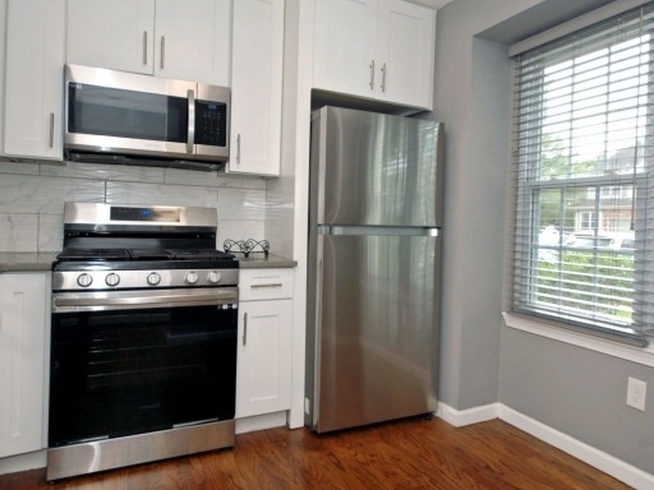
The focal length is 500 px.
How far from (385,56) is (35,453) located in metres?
2.63

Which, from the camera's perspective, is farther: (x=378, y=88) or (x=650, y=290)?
(x=378, y=88)

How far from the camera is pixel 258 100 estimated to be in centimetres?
280

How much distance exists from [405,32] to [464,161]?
2.77 feet

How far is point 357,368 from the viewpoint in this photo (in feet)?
8.61

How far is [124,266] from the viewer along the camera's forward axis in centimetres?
221

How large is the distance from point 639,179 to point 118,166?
8.49ft

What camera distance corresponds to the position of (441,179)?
2795mm

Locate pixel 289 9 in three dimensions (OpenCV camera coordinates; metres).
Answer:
(-0.20, -1.29, 2.82)

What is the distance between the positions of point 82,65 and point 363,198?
4.73ft

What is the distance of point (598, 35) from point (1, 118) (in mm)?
2768

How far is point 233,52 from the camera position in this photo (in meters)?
2.74

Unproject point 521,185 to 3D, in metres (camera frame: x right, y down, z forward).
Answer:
(1.11, -0.34, 2.76)

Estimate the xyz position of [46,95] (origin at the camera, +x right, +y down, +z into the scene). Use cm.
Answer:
(-126, -68, 241)

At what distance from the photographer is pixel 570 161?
8.09ft

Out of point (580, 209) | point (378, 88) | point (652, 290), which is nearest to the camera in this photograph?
point (652, 290)

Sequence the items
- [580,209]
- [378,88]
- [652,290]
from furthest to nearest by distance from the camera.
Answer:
[378,88]
[580,209]
[652,290]

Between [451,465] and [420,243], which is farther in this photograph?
[420,243]

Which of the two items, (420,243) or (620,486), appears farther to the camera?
(420,243)

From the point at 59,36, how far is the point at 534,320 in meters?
2.72

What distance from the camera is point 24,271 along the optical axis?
2.15 meters

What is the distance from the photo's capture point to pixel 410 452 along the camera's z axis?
2.41 meters

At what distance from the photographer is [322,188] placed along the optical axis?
2542 millimetres
